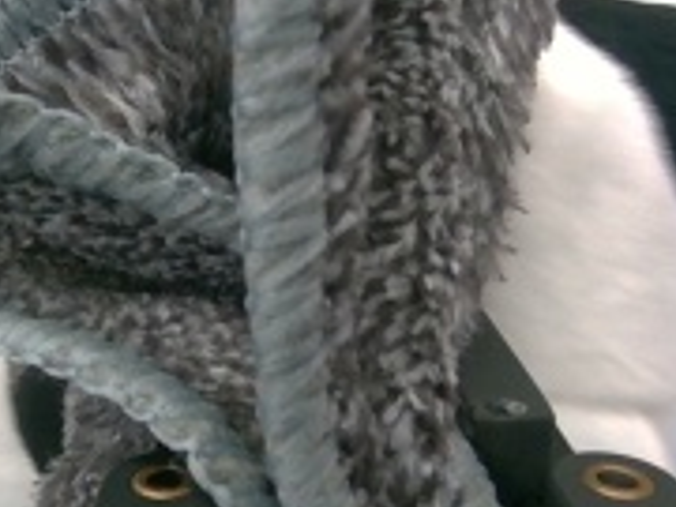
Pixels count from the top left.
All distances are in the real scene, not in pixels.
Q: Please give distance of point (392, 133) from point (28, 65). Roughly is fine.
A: It comes to 4 centimetres.
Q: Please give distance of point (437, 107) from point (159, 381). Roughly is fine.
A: It comes to 4 centimetres.
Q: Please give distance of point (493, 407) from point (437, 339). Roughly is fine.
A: It comes to 1 centimetre.
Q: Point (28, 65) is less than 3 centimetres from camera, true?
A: No
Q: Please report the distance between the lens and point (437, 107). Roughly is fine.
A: The depth is 8 centimetres.
